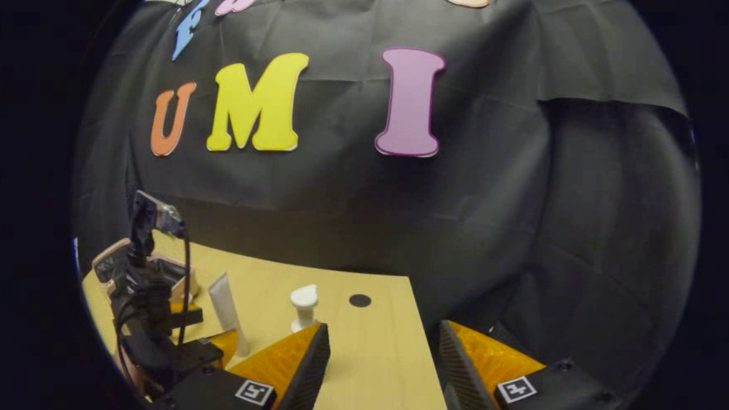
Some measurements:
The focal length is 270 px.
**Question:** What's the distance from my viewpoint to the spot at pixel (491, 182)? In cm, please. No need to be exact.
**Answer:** Its depth is about 77 centimetres.

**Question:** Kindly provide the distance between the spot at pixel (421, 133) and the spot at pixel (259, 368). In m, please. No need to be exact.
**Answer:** Looks like 0.70 metres.

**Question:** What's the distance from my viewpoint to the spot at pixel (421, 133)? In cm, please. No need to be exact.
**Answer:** Estimated at 69 centimetres.

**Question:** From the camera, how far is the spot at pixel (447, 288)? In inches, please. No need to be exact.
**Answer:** Around 33 inches.

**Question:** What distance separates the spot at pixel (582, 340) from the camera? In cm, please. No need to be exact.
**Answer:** Estimated at 53 centimetres.

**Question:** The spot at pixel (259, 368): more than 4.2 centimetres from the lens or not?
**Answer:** Yes.

